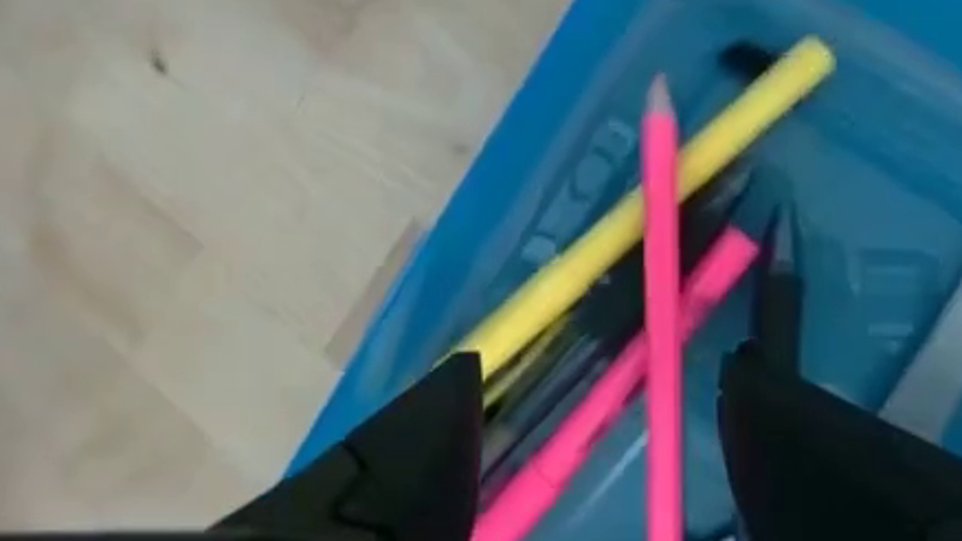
The gripper lines up with the pink pencil about mid-length at column 664, row 478 by moving to the right.
In image terms, the vertical direction the yellow pencil at column 567, row 275 must move to reach the pink pen at column 532, row 491 is down.
To get to the spot where the yellow pencil at column 567, row 275 is, the pink pencil about mid-length at column 664, row 478 should go, by the camera's axes, 0.019 m left, 0.041 m up and 0.014 m forward.
